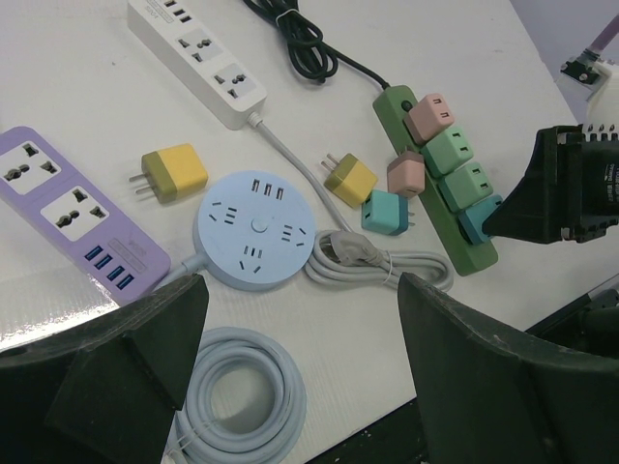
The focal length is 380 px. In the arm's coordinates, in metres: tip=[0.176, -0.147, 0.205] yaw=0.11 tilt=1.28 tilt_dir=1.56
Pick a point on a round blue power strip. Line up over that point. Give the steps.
Round blue power strip: at (254, 229)
Going straight down, the gripper lands at: (223, 327)
Error right in the image: about 0.017 m
Error up in the image: about 0.085 m
Image right, in the arm's axes = (cos(yaw), sin(yaw)) = (cos(0.11), sin(0.11)) = (0.994, 0.110)
Image up, in the arm's axes = (-sin(yaw), cos(yaw)) = (-0.110, 0.994)
Move = error right * image right + error up * image up = 0.017 * (0.994, 0.110) + 0.085 * (-0.110, 0.994) = (0.008, 0.086) m
Target = tip + move = (0.176, -0.147) + (0.008, 0.086) = (0.184, -0.061) m
Length of the move = sqrt(0.008^2 + 0.086^2) = 0.086 m
Lined up to begin with (within 0.02 m)? 0.086 >= 0.02, so no
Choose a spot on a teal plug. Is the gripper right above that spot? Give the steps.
Teal plug: at (383, 210)
Going straight down, the gripper lands at: (223, 327)
Error right in the image: about 0.155 m
Error up in the image: about 0.132 m
Image right, in the arm's axes = (cos(yaw), sin(yaw)) = (cos(0.11), sin(0.11)) = (0.994, 0.110)
Image up, in the arm's axes = (-sin(yaw), cos(yaw)) = (-0.110, 0.994)
Move = error right * image right + error up * image up = 0.155 * (0.994, 0.110) + 0.132 * (-0.110, 0.994) = (0.140, 0.148) m
Target = tip + move = (0.176, -0.147) + (0.140, 0.148) = (0.316, 0.001) m
Length of the move = sqrt(0.140^2 + 0.148^2) = 0.204 m
Lined up (within 0.02 m)? 0.204 >= 0.02, so no
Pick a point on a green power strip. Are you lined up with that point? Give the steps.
Green power strip: at (469, 258)
Going straight down, the gripper lands at: (223, 327)
Error right in the image: about 0.267 m
Error up in the image: about 0.093 m
Image right, in the arm's axes = (cos(yaw), sin(yaw)) = (cos(0.11), sin(0.11)) = (0.994, 0.110)
Image up, in the arm's axes = (-sin(yaw), cos(yaw)) = (-0.110, 0.994)
Move = error right * image right + error up * image up = 0.267 * (0.994, 0.110) + 0.093 * (-0.110, 0.994) = (0.255, 0.122) m
Target = tip + move = (0.176, -0.147) + (0.255, 0.122) = (0.431, -0.025) m
Length of the move = sqrt(0.255^2 + 0.122^2) = 0.283 m
Lined up (within 0.02 m)? 0.283 >= 0.02, so no
